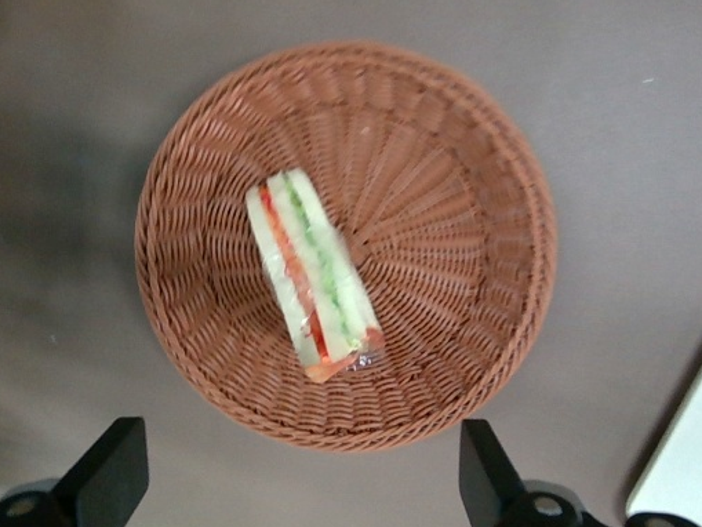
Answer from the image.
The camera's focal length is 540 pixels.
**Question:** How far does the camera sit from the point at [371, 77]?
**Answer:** 0.354 metres

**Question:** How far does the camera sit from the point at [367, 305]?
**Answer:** 0.334 metres

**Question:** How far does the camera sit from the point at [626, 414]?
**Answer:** 0.451 metres

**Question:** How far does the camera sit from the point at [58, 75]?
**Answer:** 0.401 metres

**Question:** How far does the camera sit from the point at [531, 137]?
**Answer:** 0.400 metres

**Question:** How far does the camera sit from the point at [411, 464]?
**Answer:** 0.469 metres

